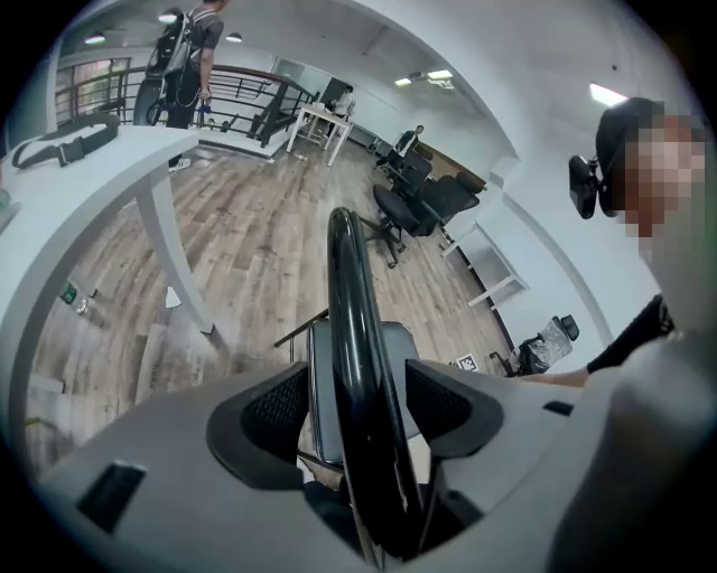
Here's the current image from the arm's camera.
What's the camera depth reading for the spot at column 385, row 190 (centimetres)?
143 centimetres.
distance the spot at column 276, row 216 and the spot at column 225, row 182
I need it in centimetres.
64 centimetres.
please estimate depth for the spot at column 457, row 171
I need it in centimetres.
339 centimetres.
